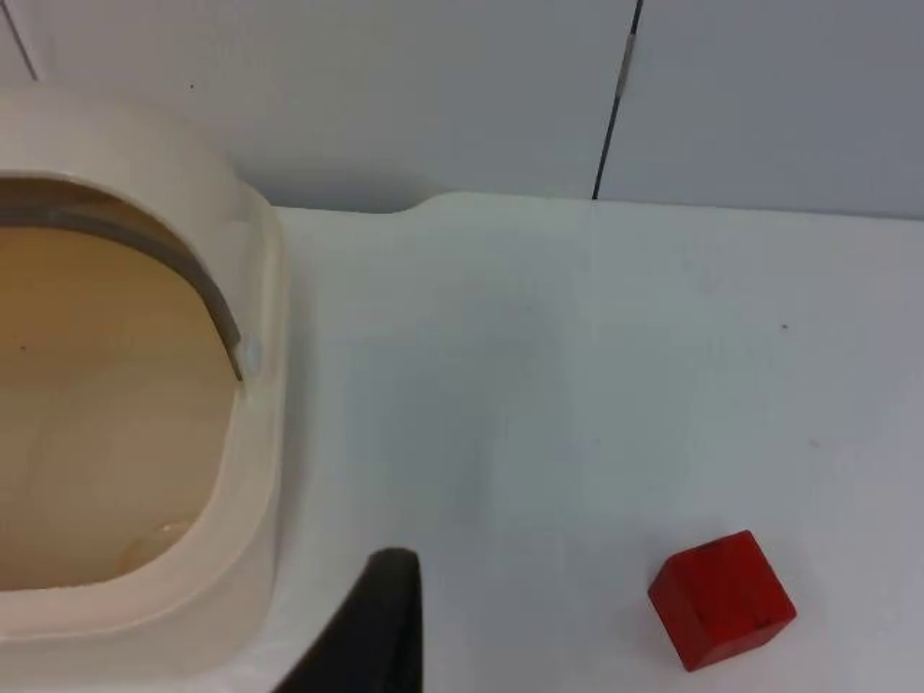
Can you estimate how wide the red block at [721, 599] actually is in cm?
6.9 centimeters
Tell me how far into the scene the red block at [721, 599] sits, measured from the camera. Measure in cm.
44.9 centimeters
